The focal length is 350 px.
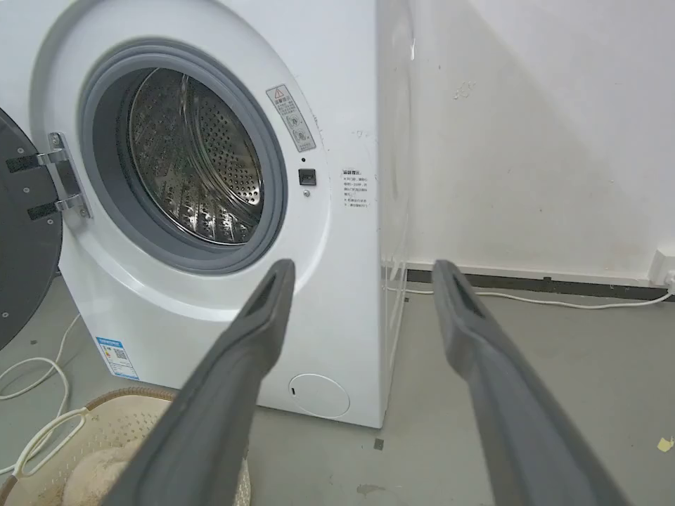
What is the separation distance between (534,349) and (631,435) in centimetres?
23.4

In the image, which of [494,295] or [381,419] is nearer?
[381,419]

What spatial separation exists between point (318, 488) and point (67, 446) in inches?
15.19

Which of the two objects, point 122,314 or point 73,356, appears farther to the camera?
point 73,356

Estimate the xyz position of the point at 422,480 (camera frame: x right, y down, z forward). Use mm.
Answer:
(138, 370, 550)

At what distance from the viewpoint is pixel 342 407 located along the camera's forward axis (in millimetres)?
604

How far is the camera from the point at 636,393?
638 millimetres

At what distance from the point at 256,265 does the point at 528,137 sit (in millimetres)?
693

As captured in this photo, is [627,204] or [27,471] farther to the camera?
[627,204]

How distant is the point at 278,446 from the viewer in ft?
2.045

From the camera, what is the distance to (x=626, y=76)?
2.234ft

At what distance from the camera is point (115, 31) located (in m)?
0.428

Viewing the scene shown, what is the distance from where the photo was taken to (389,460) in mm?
584

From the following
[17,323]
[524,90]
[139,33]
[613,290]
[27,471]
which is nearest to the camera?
[139,33]

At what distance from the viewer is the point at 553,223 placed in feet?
2.811

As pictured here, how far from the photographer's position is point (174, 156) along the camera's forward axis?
61.2 cm

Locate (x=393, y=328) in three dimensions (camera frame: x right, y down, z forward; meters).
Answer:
(0.108, 0.145, 0.663)

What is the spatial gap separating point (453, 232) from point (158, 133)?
730 millimetres

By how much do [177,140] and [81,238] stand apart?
23.5 centimetres

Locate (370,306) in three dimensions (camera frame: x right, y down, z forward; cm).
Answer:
(4.7, 7.5, 48.4)

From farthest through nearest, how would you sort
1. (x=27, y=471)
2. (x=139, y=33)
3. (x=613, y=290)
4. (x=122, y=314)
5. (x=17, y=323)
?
(x=613, y=290)
(x=122, y=314)
(x=17, y=323)
(x=27, y=471)
(x=139, y=33)

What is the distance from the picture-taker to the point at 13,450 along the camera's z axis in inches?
25.64
